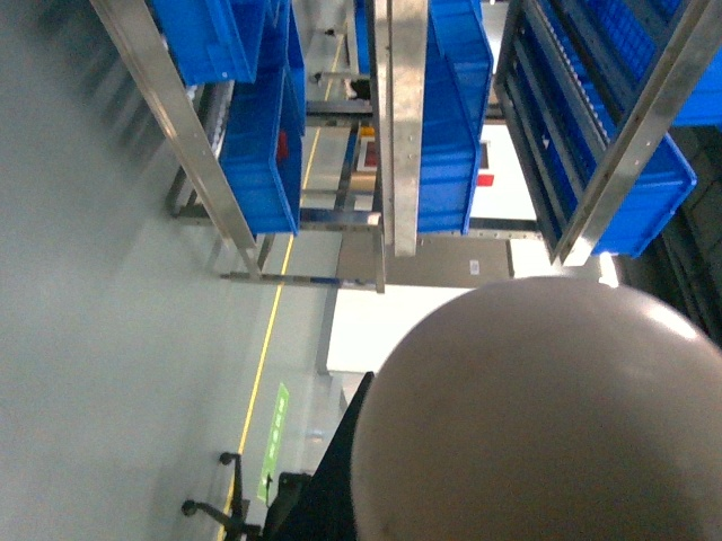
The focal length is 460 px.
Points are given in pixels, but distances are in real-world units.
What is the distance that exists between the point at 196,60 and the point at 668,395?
114.9cm

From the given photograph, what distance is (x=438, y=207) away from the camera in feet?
4.29

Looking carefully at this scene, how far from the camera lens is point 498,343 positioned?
0.10 meters

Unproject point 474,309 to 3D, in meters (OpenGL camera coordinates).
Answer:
(0.025, -0.007, -0.111)

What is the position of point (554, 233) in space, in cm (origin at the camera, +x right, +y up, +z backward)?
(57.2, 14.7, -142.8)

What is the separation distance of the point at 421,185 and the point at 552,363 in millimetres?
1170

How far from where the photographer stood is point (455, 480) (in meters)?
0.09

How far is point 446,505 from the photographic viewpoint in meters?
0.09

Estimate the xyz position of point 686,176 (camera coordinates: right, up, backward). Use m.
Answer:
(0.769, 0.256, -1.109)

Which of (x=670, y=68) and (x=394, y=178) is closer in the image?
(x=670, y=68)

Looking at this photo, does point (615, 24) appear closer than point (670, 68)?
No

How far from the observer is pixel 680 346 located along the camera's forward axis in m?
0.10

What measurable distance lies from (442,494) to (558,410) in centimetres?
2.8

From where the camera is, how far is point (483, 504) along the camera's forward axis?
3.37 inches

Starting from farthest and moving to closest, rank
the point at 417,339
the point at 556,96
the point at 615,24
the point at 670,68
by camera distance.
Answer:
the point at 556,96
the point at 615,24
the point at 670,68
the point at 417,339

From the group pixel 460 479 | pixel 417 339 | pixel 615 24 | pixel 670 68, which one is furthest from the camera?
pixel 615 24

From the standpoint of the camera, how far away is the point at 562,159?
1356 mm

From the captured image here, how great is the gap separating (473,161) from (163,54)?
2.411ft

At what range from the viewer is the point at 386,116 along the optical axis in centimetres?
101.5

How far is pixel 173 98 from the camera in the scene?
1.02m

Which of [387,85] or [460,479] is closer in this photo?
[460,479]

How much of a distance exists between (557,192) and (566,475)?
149.4cm

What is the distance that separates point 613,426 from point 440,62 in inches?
57.36
